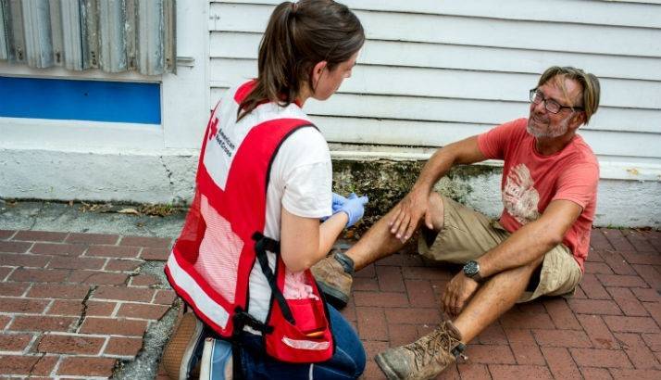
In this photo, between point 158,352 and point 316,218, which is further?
point 158,352

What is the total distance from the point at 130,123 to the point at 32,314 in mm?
1440

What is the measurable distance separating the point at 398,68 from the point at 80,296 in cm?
225

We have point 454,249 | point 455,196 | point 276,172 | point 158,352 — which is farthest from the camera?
point 455,196

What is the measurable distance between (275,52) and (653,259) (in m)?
3.17

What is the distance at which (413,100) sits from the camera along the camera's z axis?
4.03m

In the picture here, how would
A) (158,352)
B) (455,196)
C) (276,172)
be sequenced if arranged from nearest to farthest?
1. (276,172)
2. (158,352)
3. (455,196)

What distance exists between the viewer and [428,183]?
3.51 metres

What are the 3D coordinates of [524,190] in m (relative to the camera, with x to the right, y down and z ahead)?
(1.01, 0.00, 3.31)

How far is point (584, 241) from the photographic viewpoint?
10.9ft

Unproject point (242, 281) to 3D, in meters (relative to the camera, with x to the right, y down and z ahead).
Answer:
(-0.29, 0.29, 2.05)

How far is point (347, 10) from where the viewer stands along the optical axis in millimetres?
2004

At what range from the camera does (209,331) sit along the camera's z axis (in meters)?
2.23

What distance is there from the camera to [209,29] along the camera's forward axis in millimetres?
3789

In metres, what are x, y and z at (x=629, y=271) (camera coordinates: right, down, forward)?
(1.83, 0.50, 3.90)

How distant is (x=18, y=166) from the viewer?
402cm

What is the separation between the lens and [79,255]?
11.7 feet

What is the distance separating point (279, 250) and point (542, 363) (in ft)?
5.46

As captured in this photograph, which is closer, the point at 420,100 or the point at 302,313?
the point at 302,313

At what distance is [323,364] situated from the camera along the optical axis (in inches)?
91.4

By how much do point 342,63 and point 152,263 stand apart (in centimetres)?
203

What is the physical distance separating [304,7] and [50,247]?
7.88 feet

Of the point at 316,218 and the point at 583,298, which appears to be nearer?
the point at 316,218
